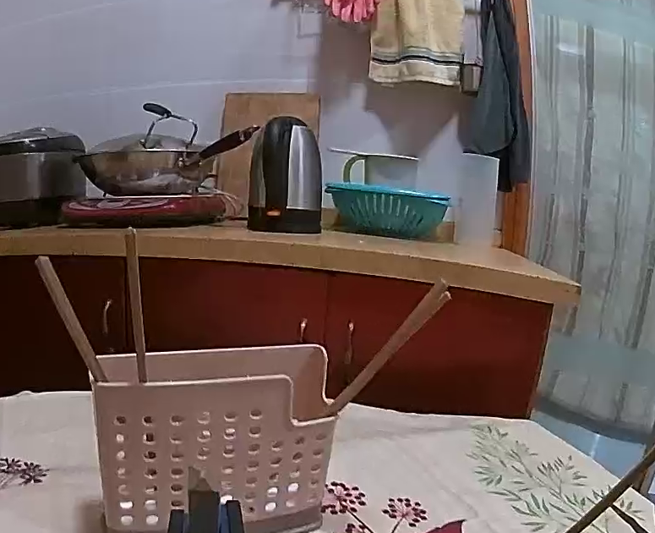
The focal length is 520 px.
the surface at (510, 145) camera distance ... 47.7 in
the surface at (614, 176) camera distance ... 60.6 in
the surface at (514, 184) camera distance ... 48.9 in
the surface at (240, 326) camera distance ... 33.8 in
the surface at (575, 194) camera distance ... 61.2 in
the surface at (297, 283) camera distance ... 33.0 in
